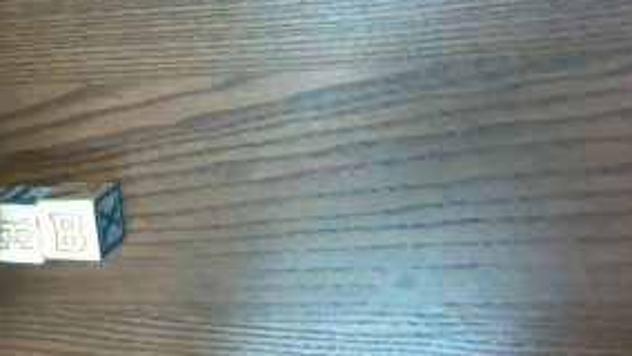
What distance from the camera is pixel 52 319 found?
0.373 metres

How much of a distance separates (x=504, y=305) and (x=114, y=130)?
0.187 m

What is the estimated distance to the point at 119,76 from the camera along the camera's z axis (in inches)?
12.88

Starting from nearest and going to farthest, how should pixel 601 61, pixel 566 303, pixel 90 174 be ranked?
1. pixel 601 61
2. pixel 566 303
3. pixel 90 174

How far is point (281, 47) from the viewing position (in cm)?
31.1

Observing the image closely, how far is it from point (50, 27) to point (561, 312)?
0.837 ft

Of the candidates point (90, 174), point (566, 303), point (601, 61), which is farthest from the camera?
point (90, 174)

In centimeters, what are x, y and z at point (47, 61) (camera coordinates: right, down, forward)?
(-12.9, -5.6, 33.1)

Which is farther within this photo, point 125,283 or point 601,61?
point 125,283

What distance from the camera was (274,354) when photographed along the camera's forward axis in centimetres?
35.4

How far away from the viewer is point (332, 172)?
12.73 inches

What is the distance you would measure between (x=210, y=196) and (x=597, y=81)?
0.536 feet

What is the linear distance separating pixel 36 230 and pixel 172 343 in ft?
0.298

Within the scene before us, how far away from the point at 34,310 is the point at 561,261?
0.255 meters

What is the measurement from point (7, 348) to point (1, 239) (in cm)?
8.8

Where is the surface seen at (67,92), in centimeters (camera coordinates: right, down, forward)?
(-12.0, -4.1, 33.4)

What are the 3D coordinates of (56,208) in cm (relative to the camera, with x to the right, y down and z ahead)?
(-11.9, 1.5, 31.8)

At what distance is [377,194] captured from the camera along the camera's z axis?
323mm

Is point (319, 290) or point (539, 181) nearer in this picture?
point (539, 181)

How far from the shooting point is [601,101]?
298mm

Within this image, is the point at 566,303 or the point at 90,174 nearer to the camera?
the point at 566,303

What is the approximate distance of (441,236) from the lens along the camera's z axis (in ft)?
1.062

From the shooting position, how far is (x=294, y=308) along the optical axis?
34.5 centimetres
